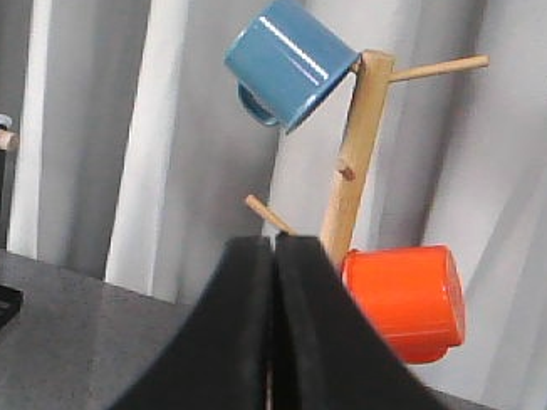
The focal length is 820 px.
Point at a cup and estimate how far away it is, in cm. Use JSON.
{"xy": [287, 61], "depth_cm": 53.0}
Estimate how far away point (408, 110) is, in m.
0.664
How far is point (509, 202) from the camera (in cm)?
63.3
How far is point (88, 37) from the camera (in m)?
0.729
